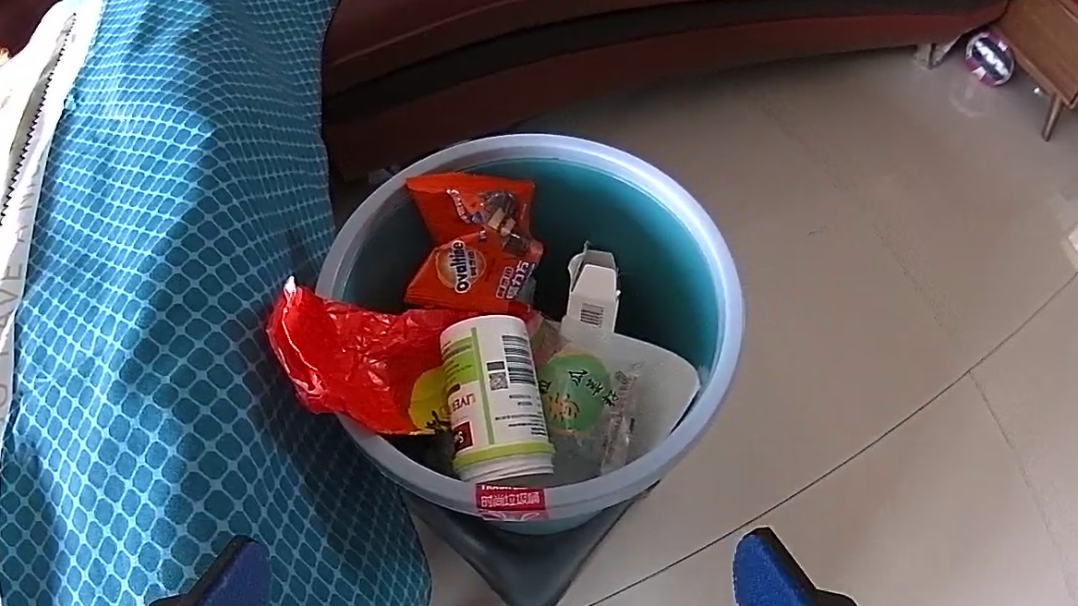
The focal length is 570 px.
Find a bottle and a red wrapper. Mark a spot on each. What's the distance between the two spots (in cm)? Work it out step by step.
Bottle: pixel (498, 395), depth ≈ 28.8 cm
Red wrapper: pixel (336, 358), depth ≈ 26.2 cm
Difference across the image ≈ 7.8 cm
Depth difference = 28.8 - 26.2 = 2.6 cm
Straight-line distance = √(difference across the image² + depth difference²) = √(7.8² + 2.6²) = 8.2 cm
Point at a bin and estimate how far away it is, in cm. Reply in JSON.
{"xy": [729, 303], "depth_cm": 27.8}
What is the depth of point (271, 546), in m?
0.212
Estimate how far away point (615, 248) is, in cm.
37.5
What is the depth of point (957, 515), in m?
0.606
